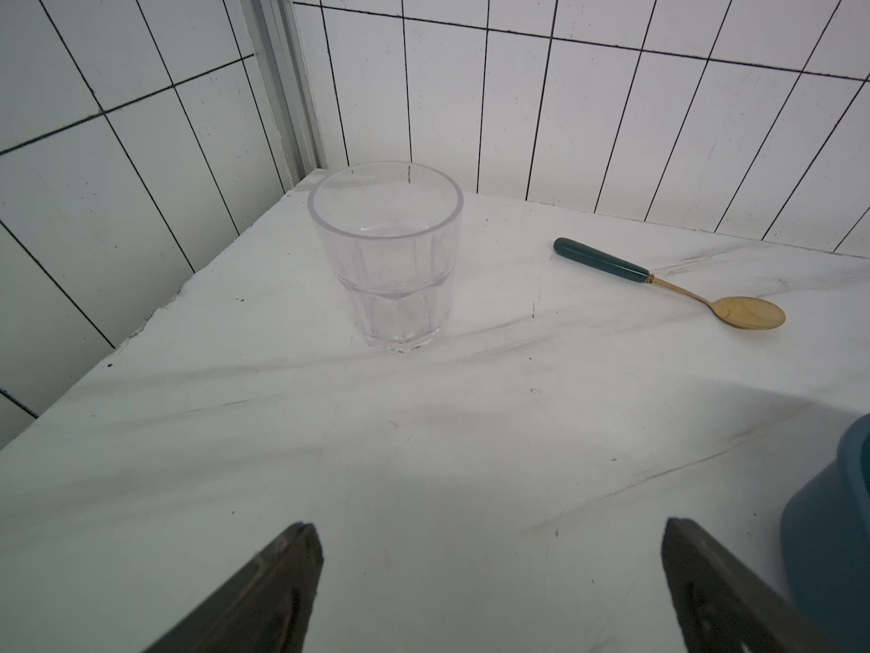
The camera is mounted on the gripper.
### The green handle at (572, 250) sits on which side of the fingers, left or right?
right

### How far must the end effector move forward until its tips are level with the spoon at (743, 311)?
about 201 millimeters

### Lateral shift needed to align the end effector with the spoon?
208 millimeters right

